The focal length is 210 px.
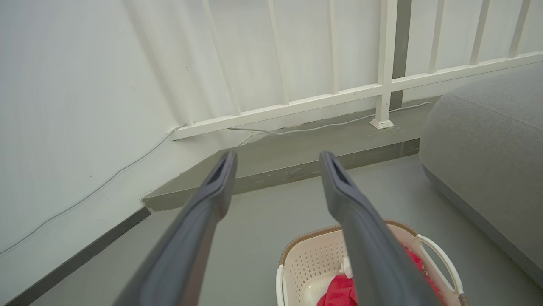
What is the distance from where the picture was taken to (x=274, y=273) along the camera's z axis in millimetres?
526

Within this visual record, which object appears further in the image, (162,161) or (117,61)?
(162,161)

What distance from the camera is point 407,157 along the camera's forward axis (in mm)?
777

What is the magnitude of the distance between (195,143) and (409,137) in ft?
2.829

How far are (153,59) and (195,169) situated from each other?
17.50 inches

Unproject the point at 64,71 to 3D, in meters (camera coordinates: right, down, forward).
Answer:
(-0.561, -0.205, 0.537)

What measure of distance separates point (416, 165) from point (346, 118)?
381mm

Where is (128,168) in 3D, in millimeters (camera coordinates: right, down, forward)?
(-496, 77, 718)

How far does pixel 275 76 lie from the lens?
38.49 inches

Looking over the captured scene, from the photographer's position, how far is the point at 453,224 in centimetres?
51.9

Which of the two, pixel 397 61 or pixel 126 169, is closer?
pixel 126 169

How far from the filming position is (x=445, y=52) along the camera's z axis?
923mm

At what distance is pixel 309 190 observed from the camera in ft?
2.455

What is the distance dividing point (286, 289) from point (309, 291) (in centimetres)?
13.9

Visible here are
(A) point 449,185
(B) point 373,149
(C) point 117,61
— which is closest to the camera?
(A) point 449,185

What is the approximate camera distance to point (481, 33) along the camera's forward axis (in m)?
0.736

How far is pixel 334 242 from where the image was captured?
447mm

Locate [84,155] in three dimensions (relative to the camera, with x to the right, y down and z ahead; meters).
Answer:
(-0.569, 0.027, 0.615)

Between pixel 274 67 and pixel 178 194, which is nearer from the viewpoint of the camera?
pixel 178 194

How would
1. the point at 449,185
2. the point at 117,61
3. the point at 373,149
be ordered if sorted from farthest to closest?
the point at 373,149
the point at 117,61
the point at 449,185

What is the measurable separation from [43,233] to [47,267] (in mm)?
121

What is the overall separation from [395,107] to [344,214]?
112.4 centimetres

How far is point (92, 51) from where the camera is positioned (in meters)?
0.571
